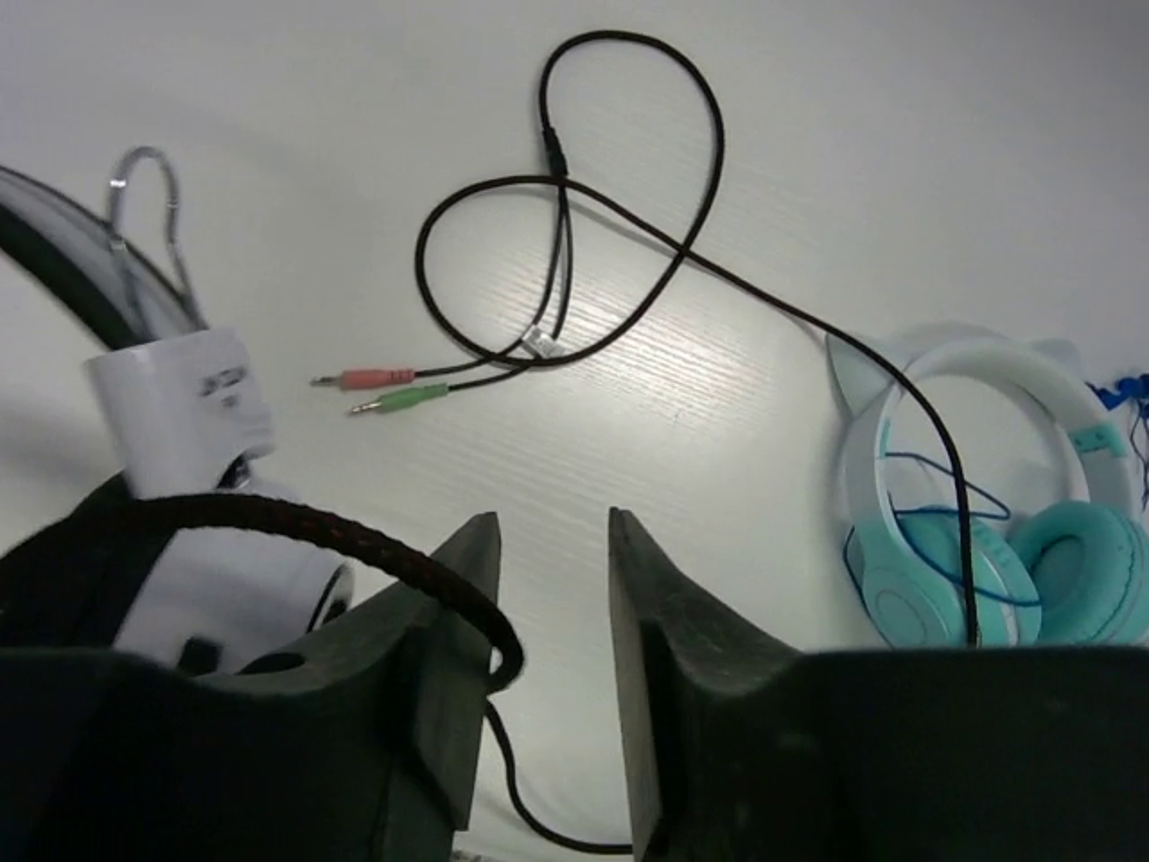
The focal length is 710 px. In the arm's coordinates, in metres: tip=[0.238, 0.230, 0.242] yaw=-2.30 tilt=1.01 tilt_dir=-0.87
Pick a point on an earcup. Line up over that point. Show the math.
Earcup: at (1079, 548)
Spot straight below the gripper: (478, 526)
Offset right in the image ~ 0.321 m
Offset up in the image ~ -0.017 m
Image right, in the arm's axes = (cos(yaw), sin(yaw)) = (cos(-2.30), sin(-2.30)) = (-0.666, -0.746)
Image up, in the arm's axes = (-sin(yaw), cos(yaw)) = (0.746, -0.666)
Move = offset right * image right + offset up * image up = 0.321 * (-0.666, -0.746) + (-0.017) * (0.746, -0.666) = (-0.226, -0.228) m
Goal = tip + move = (0.238, 0.230) + (-0.226, -0.228) = (0.012, 0.002) m
Distance to move = sqrt((-0.226)**2 + (-0.228)**2) = 0.321 m
Lined up before moving (within 0.02 m)? 0.321 >= 0.02, so no
